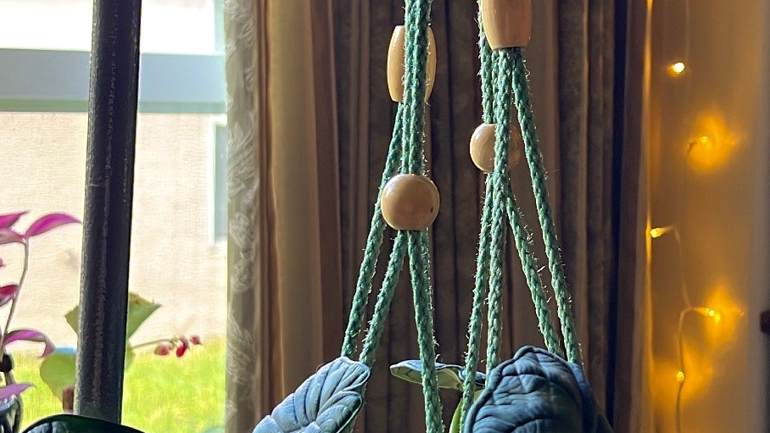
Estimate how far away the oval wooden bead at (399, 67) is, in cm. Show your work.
Edges: (399, 24), (399, 103)
Actual size ~ 4.1 cm
Apparent size = 103 - 24 = 79 px
Focal length ~ 1270 px
Distance from the camera = focal length * actual size / apparent size = 1270 * 4.1 / 79 = 65.9 cm
